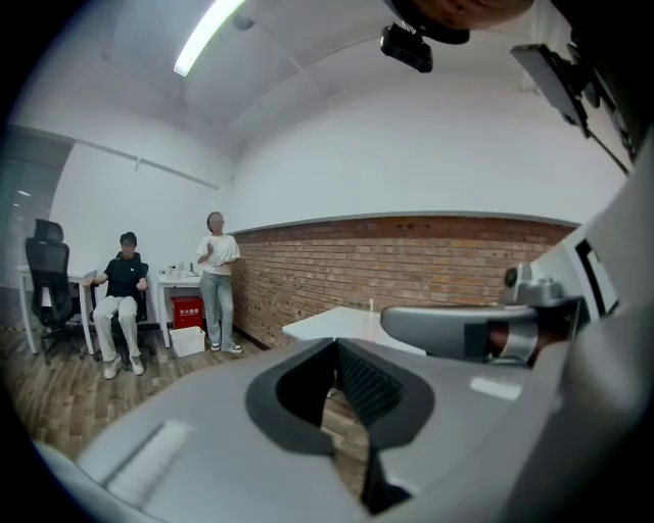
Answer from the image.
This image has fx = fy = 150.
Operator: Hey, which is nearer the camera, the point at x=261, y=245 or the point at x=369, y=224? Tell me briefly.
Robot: The point at x=369, y=224, it seems.
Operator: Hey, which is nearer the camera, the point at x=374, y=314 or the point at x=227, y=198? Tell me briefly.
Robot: The point at x=374, y=314, it seems.
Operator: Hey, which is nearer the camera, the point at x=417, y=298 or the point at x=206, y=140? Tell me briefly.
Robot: The point at x=417, y=298, it seems.
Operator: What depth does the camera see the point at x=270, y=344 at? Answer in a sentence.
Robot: I'd estimate 1.49 m.
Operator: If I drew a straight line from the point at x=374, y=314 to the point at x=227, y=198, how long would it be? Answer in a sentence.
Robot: It comes to 2.55 m.
